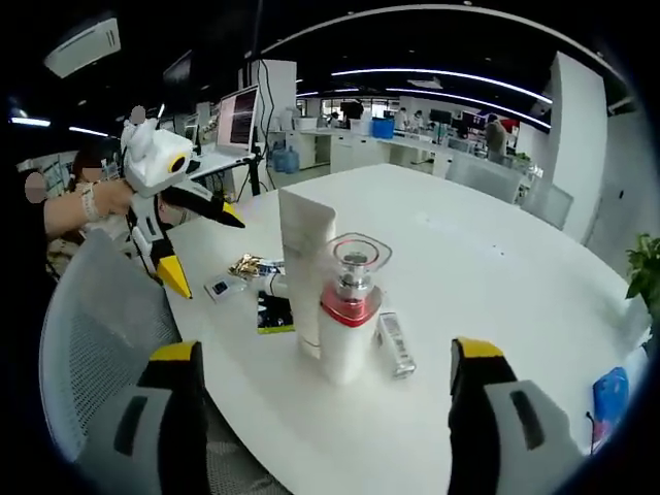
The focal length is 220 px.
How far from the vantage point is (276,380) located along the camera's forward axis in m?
0.21

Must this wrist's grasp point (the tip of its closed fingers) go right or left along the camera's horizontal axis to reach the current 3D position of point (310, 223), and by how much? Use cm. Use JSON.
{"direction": "left", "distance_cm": 2.3}

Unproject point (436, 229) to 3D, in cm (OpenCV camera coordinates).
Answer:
(27.4, -4.5, 50.1)

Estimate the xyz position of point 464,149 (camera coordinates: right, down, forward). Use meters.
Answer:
(2.150, -1.552, 2.687)

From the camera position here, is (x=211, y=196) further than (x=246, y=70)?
No

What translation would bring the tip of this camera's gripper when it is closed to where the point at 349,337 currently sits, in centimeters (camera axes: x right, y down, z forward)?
(0.4, 1.1, 2.2)

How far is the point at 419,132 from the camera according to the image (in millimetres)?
4367

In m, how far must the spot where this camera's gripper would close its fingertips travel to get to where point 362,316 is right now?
0.02

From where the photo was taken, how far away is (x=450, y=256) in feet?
1.33

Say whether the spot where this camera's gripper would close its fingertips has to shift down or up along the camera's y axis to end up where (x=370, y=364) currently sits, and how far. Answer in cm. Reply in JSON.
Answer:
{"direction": "down", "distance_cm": 8.2}

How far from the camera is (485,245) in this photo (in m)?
0.44

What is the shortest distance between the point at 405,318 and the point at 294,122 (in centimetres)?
391.2

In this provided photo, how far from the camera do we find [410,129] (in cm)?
447.0

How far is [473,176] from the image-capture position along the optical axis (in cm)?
100.8

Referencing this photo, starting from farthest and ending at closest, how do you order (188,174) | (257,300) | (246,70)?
(246,70) → (188,174) → (257,300)

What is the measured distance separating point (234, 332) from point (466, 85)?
601.8 centimetres

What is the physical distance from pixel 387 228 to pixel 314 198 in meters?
0.26

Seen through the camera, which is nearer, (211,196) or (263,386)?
(263,386)

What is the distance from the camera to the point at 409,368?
0.19 m

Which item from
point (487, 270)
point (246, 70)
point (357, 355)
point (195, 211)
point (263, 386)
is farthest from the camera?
point (246, 70)

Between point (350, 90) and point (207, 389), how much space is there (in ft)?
20.55

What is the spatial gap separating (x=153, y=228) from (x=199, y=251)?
255 mm

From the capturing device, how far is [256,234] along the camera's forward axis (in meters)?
0.47

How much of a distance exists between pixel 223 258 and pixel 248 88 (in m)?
0.57

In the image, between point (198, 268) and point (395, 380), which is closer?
point (395, 380)

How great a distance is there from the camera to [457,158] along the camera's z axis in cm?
104.9

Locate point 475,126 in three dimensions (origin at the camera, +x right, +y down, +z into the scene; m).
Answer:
(2.940, -2.412, 3.090)
